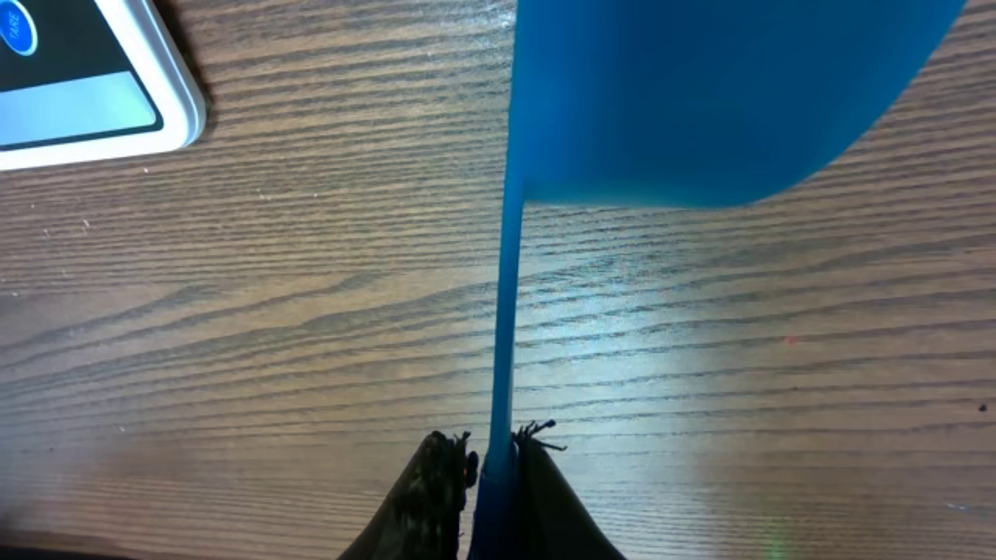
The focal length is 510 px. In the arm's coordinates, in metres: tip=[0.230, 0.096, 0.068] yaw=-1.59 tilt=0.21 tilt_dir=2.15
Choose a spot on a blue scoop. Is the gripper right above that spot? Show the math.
Blue scoop: at (690, 100)
Spot straight below the gripper: (538, 262)
Error right in the image ≈ 0.035 m
Error up in the image ≈ 0.053 m
Image right, in the arm's axes = (cos(yaw), sin(yaw)) = (cos(-1.59), sin(-1.59)) = (-0.019, -1.000)
Image up, in the arm's axes = (-sin(yaw), cos(yaw)) = (1.000, -0.019)
Move = error right × image right + error up × image up = 0.035 × (-0.019, -1.000) + 0.053 × (1.000, -0.019) = (0.052, -0.036) m
New position = tip + move = (0.230, 0.096) + (0.052, -0.036) = (0.282, 0.060) m
Distance to move = √(0.052² + (-0.036)²) = 0.063 m
Lined up (within 0.02 m)? 0.063 ≥ 0.02, so no
